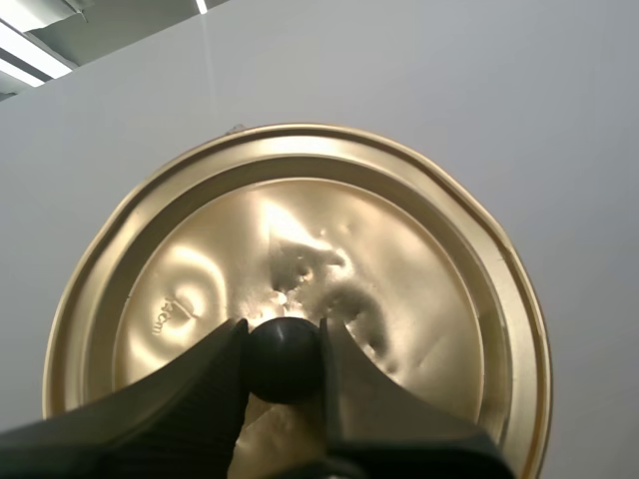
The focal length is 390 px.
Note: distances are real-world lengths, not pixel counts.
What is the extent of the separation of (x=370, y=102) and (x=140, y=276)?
0.313 m

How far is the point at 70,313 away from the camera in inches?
5.50

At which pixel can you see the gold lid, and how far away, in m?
[301,289], 0.140 m

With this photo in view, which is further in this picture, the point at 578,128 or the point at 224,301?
the point at 578,128

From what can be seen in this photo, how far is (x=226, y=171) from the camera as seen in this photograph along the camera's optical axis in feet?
0.483

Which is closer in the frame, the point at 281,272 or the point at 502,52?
the point at 281,272

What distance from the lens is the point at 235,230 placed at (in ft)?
0.486

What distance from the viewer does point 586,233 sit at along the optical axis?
1.156ft

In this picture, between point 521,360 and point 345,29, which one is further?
point 345,29

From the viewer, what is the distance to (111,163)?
40.6cm

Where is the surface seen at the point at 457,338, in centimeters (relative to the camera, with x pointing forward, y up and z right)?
(13.5, -3.6, 4.6)

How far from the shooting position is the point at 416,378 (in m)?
0.133

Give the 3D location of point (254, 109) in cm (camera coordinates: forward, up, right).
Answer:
(40.5, 13.0, -7.3)

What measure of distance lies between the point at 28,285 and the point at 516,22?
0.569 meters

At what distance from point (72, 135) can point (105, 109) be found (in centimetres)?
4.4

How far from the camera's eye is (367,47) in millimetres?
405

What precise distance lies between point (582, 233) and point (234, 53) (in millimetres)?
389

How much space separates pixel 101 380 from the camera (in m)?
0.142
